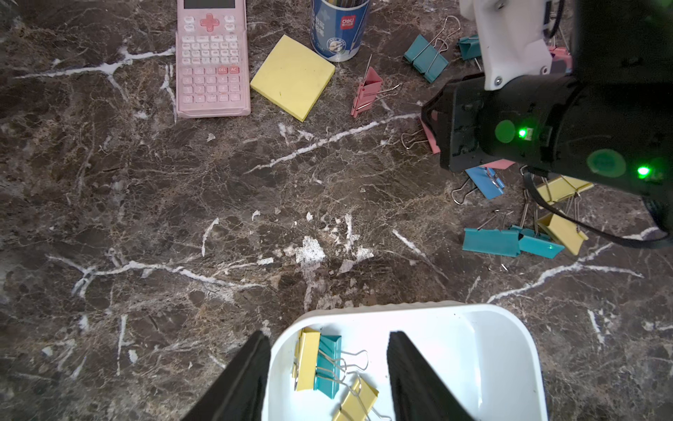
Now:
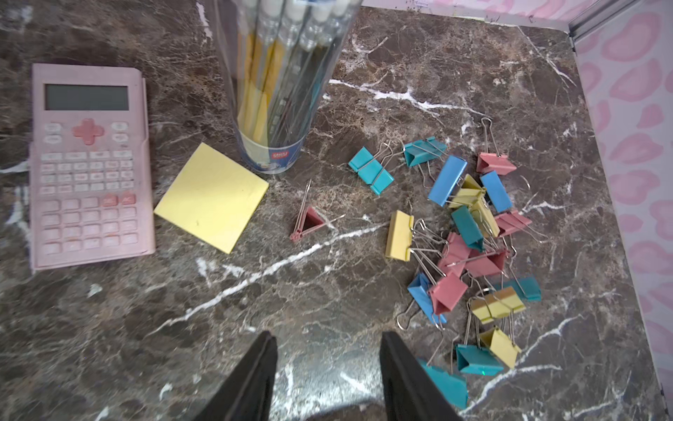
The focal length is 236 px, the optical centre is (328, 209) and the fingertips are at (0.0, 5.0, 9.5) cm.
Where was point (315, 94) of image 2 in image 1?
out of view
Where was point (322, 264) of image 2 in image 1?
[378, 138]
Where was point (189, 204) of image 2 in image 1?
[274, 79]
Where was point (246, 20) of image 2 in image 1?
out of view
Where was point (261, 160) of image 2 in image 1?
[331, 34]
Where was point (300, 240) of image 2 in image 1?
[359, 117]
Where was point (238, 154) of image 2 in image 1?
[311, 46]
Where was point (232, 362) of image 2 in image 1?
[303, 204]
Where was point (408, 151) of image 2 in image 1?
[464, 42]
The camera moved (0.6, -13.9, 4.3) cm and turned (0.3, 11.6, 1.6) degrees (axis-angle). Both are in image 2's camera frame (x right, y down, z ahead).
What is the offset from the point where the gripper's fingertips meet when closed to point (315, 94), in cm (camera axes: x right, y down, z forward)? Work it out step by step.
Match in image 1: out of view, so can't triangulate
Estimated depth ≈ 14.0 cm
Right of the camera ≈ -0.8 cm
Down from the camera ≈ -6.4 cm
From the fingertips = (right, down, depth) - fingertips = (-0.8, -6.4, 14.0) - (0.0, 5.0, 9.5) = (-0.8, -11.4, 4.5) cm
Between the fingers? no
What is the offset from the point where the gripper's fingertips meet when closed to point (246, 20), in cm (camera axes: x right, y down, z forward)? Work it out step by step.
Match in image 1: out of view, so can't triangulate
Estimated depth ≈ 8.6 cm
Right of the camera ≈ -3.0 cm
Down from the camera ≈ -6.5 cm
From the fingertips = (right, down, depth) - fingertips = (-3.0, -6.5, 8.6) - (0.0, 5.0, 9.5) = (-3.0, -11.5, -0.9) cm
Between the fingers? no
